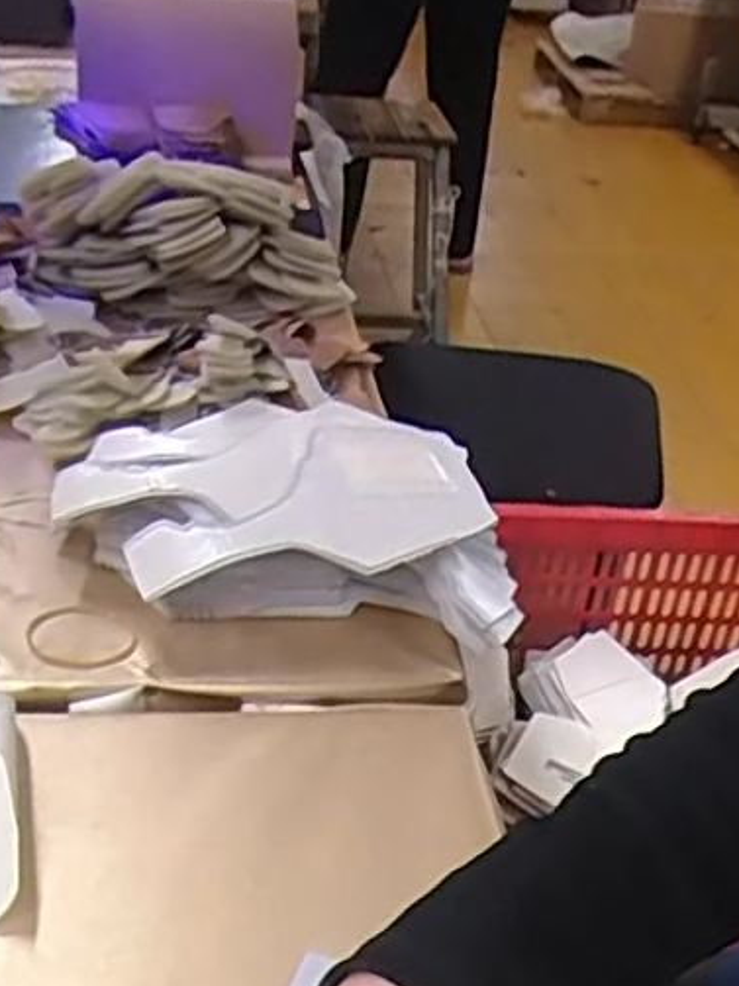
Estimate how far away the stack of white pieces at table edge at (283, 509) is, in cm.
55.9
